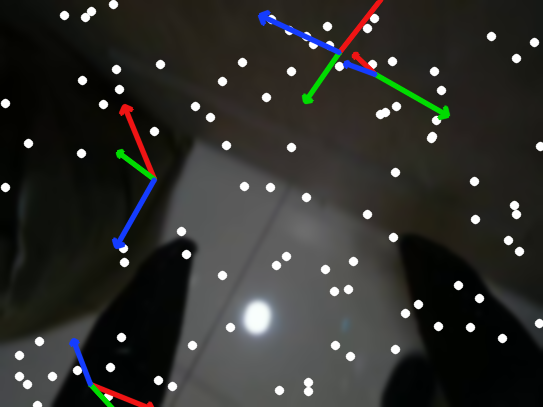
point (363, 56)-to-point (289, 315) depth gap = 41.9 centimeters
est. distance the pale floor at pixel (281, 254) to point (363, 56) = 48.1 centimeters
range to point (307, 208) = 67.5 centimeters
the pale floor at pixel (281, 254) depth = 65.6 centimeters
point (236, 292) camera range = 66.5 centimeters
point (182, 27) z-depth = 30.8 centimeters
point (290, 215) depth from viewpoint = 66.7 centimeters
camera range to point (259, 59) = 29.2 centimeters
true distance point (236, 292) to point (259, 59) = 48.0 centimeters
